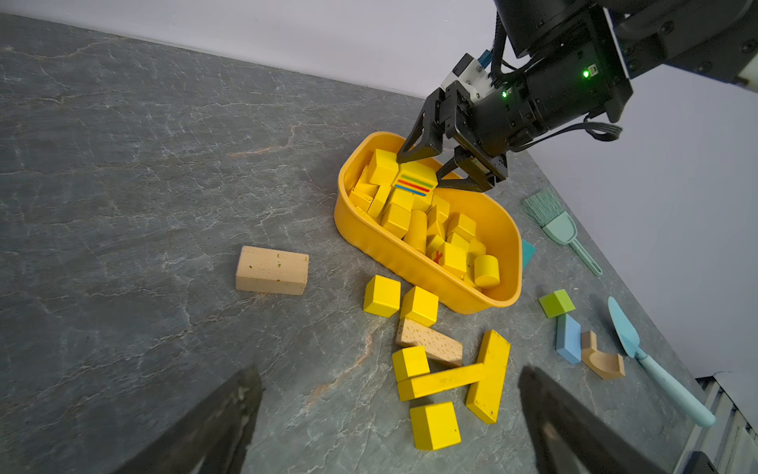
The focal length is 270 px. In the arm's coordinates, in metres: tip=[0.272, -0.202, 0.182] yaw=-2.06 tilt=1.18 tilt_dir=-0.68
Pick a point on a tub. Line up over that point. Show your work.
Tub: at (409, 263)
Where the gripper would land: (296, 425)
Error right in the picture ~ 0.087 m
Error up in the picture ~ 0.137 m
Picture right, in the arm's axes = (cos(yaw), sin(yaw)) = (cos(-2.06), sin(-2.06)) = (-0.470, -0.883)
Picture up, in the arm's axes = (-sin(yaw), cos(yaw)) = (0.883, -0.470)
Move = error right * picture right + error up * picture up = 0.087 * (-0.470, -0.883) + 0.137 * (0.883, -0.470) = (0.080, -0.141) m
Target = tip + move = (0.272, -0.202) + (0.080, -0.141) = (0.352, -0.343) m
Length of the move = sqrt(0.080**2 + (-0.141)**2) = 0.162 m
Lined up before moving (within 0.02 m)? 0.162 >= 0.02, so no
